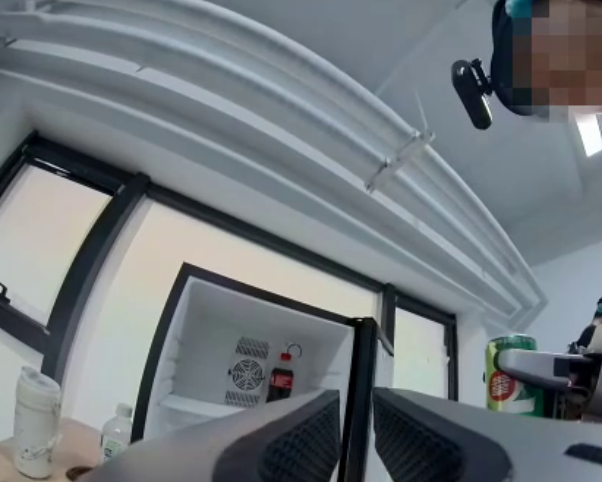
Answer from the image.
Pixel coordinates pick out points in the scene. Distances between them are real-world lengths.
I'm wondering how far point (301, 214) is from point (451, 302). 1.46 metres
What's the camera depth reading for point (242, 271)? 1.20 metres
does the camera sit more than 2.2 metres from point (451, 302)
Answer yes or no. no
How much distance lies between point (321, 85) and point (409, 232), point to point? 1.01 metres
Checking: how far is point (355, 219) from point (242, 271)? 0.70 metres
